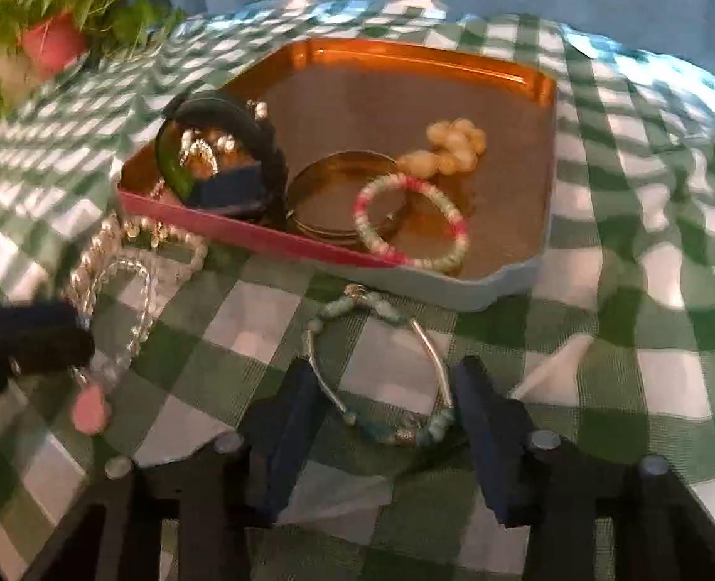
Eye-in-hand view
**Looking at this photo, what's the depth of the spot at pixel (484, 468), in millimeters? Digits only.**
77

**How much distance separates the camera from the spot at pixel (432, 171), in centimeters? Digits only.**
16.8

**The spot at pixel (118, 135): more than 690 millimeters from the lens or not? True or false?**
false

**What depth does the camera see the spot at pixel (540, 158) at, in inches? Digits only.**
8.0

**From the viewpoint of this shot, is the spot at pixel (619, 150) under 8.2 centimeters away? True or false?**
false

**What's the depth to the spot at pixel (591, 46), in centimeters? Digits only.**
32.3

